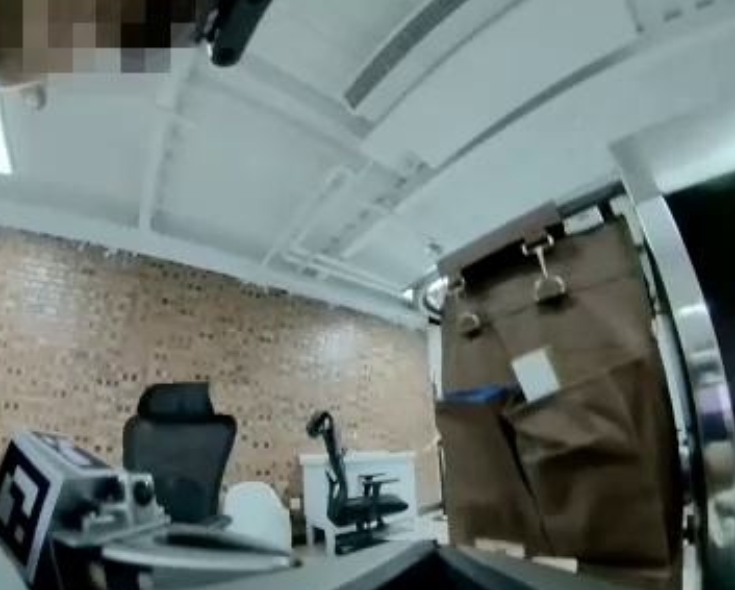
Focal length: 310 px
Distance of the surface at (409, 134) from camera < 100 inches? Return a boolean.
true
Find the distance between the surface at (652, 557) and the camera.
4.8 inches or so.
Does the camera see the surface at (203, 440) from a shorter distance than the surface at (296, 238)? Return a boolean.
true
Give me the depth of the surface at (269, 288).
The surface at (269, 288) sits about 120.7 inches away.
